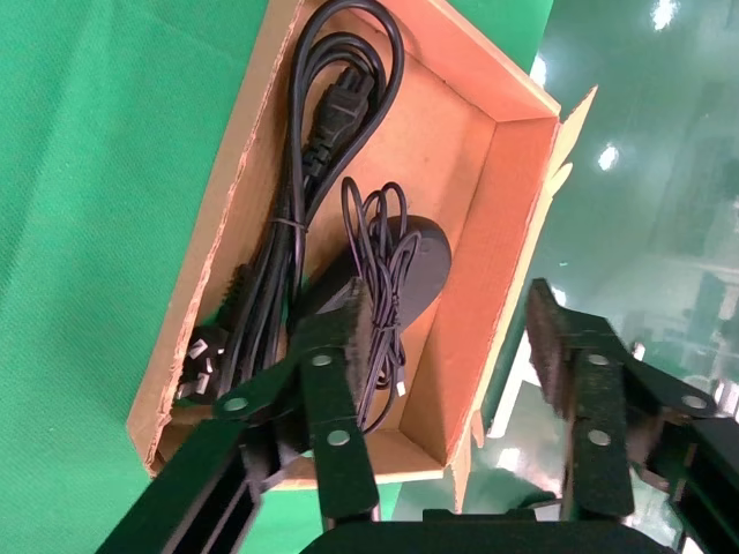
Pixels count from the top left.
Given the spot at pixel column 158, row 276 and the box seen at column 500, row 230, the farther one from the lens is the box seen at column 500, row 230.
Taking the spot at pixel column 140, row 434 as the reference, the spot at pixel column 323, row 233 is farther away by 2.6 inches.
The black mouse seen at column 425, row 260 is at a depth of 11.9 inches.
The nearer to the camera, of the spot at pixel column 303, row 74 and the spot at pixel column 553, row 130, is the spot at pixel column 303, row 74.
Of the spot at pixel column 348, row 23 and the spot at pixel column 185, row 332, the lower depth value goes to the spot at pixel column 185, row 332.
